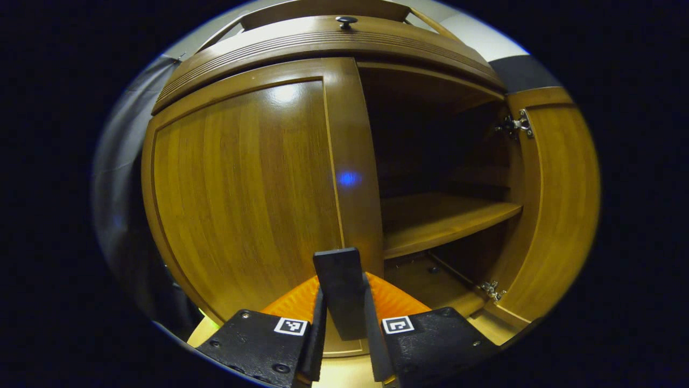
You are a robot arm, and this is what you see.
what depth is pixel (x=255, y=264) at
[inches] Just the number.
5.4
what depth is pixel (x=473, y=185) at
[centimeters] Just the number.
29.5
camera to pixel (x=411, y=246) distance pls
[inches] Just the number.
5.7
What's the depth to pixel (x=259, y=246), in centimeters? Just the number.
13.6
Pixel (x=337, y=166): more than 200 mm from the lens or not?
No.
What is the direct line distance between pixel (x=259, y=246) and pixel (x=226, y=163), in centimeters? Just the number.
8.9
